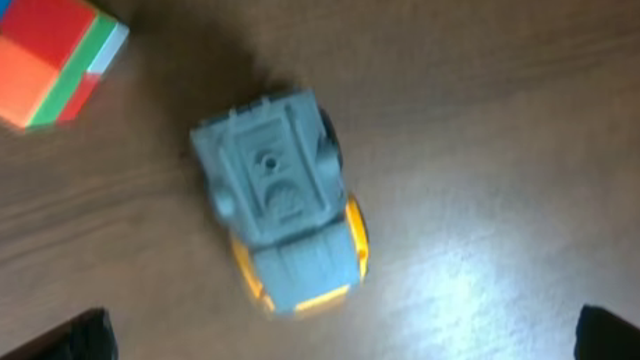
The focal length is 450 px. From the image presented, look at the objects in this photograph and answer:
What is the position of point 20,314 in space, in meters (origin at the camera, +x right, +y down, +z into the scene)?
(-0.148, 0.066, 0.227)

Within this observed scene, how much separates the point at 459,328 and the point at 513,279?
0.044 metres

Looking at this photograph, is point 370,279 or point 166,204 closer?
point 166,204

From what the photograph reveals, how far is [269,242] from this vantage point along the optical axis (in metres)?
0.171

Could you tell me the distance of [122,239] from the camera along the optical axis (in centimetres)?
22.8

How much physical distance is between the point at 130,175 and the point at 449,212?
17.1 centimetres

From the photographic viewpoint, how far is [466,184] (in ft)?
0.833

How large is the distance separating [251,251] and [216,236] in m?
0.068

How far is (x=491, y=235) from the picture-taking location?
0.864 feet

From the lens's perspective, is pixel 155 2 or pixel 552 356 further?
pixel 552 356

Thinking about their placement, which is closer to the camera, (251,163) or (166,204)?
(251,163)

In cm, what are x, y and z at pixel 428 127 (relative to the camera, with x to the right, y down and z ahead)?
(5.9, -2.8, 24.3)

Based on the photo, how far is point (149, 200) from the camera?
226mm

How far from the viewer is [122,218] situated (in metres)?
0.226

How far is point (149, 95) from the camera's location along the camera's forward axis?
216 mm

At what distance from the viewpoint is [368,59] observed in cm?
23.0

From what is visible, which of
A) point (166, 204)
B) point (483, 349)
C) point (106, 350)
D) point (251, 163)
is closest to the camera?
point (106, 350)

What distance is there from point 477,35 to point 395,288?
14.7 cm

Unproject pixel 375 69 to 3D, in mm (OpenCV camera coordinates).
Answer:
(29, -57, 232)

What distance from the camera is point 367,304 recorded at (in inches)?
10.19

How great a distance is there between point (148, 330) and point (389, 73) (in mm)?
184

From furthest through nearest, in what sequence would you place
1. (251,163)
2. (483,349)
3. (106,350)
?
(483,349) → (251,163) → (106,350)

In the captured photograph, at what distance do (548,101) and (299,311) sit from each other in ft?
0.604
